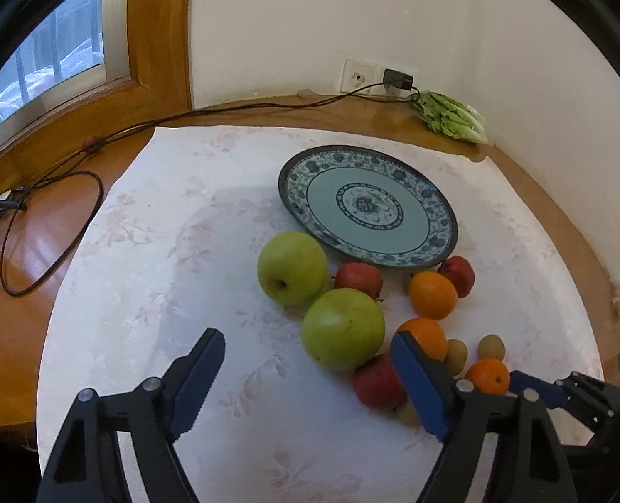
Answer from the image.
Depth of point (x=419, y=86) from the viewer (cm)? Reply in plain English.
Estimated at 57.7 centimetres.

Okay, point (x=455, y=272) versus point (x=133, y=315): which one's closer to the camera? Reply in plain English.
Looks like point (x=133, y=315).

How far do you reckon point (x=133, y=315) is from point (x=411, y=267) (cm)? Reply in plain English.
Somewhere around 20.0 centimetres.

Is point (x=411, y=267) in excess of 10 centimetres from the lens?
yep

Please report the distance between the lens and point (x=493, y=323). In cm, please. Reply in plain English.
Roughly 17.5 centimetres from the viewpoint.

Is it the case that point (x=306, y=473) is closer to the camera than point (x=485, y=374)?
yep

